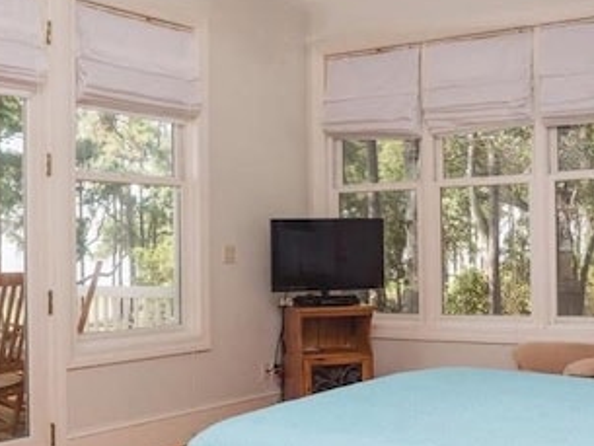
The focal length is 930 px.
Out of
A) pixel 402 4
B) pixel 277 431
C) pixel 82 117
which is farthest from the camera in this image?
pixel 402 4

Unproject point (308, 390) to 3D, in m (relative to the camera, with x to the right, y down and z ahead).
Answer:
(0.07, 0.96, 5.32)

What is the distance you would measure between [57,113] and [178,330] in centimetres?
144

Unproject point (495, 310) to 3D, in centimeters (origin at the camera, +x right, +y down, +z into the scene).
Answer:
(118, 52, 548)

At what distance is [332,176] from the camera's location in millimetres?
6071

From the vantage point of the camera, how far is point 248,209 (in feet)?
18.4

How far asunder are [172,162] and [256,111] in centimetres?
71

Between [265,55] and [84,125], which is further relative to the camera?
[265,55]

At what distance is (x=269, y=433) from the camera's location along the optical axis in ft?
7.35

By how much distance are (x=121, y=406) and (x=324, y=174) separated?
2.08 metres

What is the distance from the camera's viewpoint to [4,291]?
431 cm

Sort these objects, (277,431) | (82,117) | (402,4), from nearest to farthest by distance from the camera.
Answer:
(277,431) → (82,117) → (402,4)

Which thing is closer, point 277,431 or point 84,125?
point 277,431

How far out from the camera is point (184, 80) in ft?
16.9

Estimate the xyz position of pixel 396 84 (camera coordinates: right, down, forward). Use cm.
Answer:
(61, -85, 575)

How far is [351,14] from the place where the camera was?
19.5ft

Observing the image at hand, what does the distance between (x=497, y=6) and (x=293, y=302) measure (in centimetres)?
211

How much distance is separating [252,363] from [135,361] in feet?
3.18

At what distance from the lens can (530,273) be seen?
5.34m

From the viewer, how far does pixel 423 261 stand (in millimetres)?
5715

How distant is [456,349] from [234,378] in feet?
4.39

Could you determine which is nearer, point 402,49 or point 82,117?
point 82,117

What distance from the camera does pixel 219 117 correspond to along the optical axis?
5422 mm
